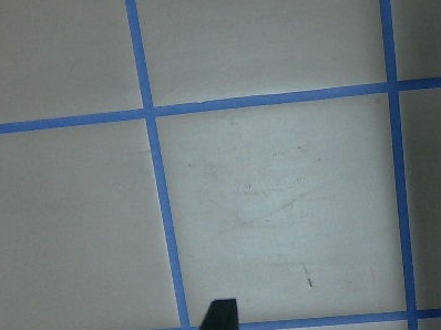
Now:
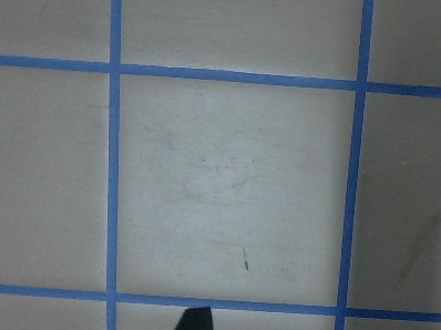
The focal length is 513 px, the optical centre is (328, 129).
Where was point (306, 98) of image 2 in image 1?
[339, 108]
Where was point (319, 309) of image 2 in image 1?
[390, 315]
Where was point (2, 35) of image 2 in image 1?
[41, 101]
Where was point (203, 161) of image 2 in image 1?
[249, 187]
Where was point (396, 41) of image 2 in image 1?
[420, 34]
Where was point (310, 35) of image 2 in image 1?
[332, 45]
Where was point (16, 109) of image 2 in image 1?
[66, 167]
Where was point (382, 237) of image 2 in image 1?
out of view
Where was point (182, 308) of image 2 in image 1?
out of view
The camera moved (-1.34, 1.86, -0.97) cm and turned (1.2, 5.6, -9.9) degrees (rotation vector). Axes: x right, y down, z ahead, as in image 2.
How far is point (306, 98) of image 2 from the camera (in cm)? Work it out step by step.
Match in image 1: (339, 108)
Lens distortion: small
With the camera's turn undone = (339, 108) rotated by (-1.2, -5.6, 9.9) degrees = (292, 117)
Parallax in y = 117 - 98 = 19 px
Pixels from centre = 117 - 129 = -12 px
Depth = (focal length × move down - pixels from centre × move ahead) / parallax = (513 × 1.86 - (-12) × (-0.97)) / 19 = (954.18 - 11.64) / 19 = 942.54 / 19 = 49.6 cm
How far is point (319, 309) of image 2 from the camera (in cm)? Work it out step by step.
Match in image 1: (390, 315)
Lens distortion: small
With the camera's turn undone = (390, 315) rotated by (-1.2, -5.6, 9.9) degrees = (306, 330)
Parallax in y = 330 - 309 = 21 px
Pixels from centre = 330 - 129 = 201 px
Depth = (focal length × move down - pixels from centre × move ahead) / parallax = (513 × 1.86 - 201 × (-0.97)) / 21 = (954.18 - (-194.97)) / 21 = 1149.15 / 21 = 54.7 cm
